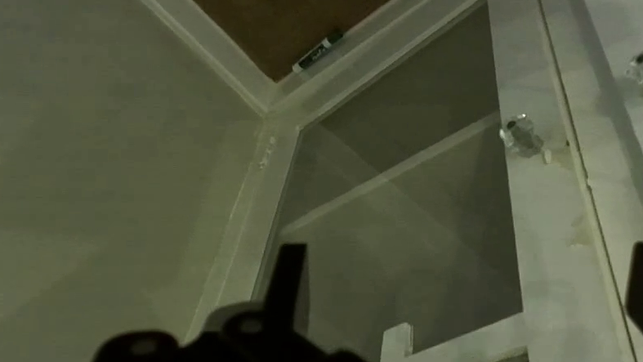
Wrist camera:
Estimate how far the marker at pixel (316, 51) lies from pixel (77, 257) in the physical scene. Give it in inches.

21.6 in

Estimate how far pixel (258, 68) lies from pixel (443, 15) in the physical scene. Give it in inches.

16.4 in

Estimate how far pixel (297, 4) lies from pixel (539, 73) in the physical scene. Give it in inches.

21.9 in

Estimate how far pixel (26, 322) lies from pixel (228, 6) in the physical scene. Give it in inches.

24.5 in

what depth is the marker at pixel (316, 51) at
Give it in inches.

41.9 in

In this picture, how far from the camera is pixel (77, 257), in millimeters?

705 mm

